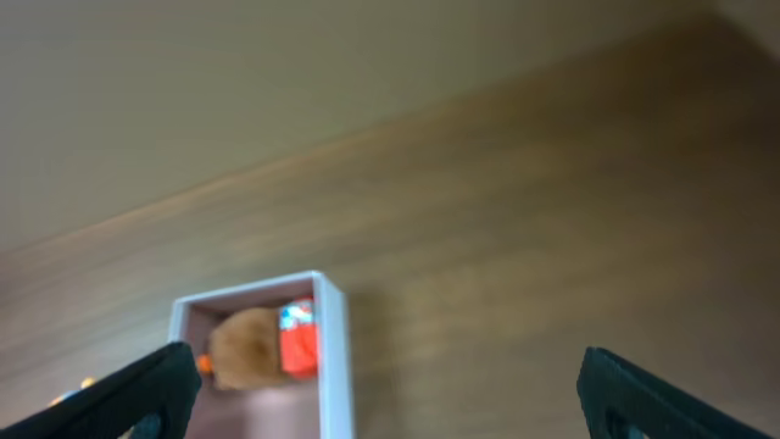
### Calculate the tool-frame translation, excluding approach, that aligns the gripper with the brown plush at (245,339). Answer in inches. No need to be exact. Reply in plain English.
The alignment correction needed for the brown plush at (245,339) in gripper coordinates is 6 in left and 10 in down.

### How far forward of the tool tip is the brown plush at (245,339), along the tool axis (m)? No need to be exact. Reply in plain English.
The fingertips would draw even with the brown plush at (245,339) after a forward move of 0.28 m.

